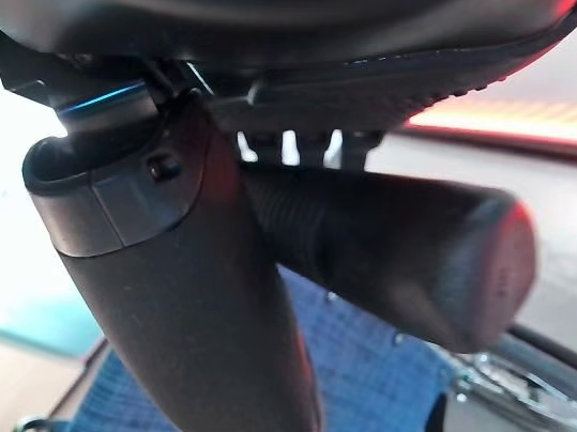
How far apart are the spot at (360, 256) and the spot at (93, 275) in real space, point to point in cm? Best guess: 6.2 cm.
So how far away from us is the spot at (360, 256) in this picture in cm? 8.2 cm.
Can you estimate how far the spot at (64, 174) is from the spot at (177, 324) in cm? Roughly 4.1 cm in a straight line.
